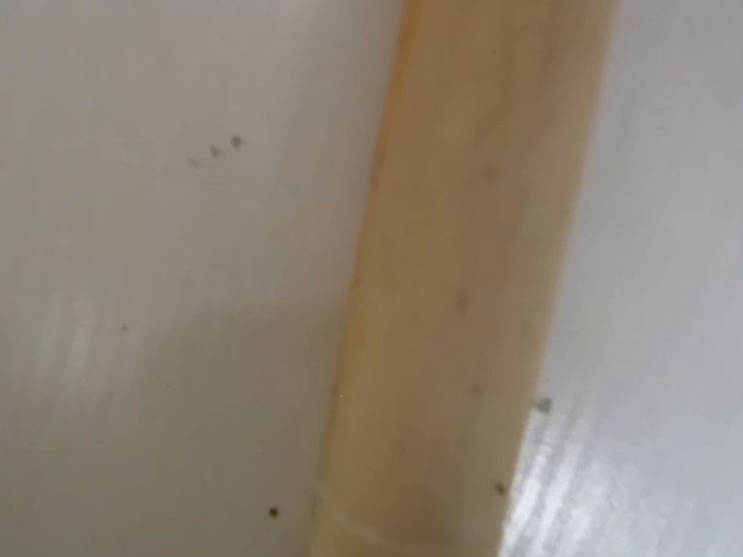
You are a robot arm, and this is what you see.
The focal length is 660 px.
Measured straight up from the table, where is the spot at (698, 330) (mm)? 0 millimeters
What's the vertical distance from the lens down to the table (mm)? 83 millimeters
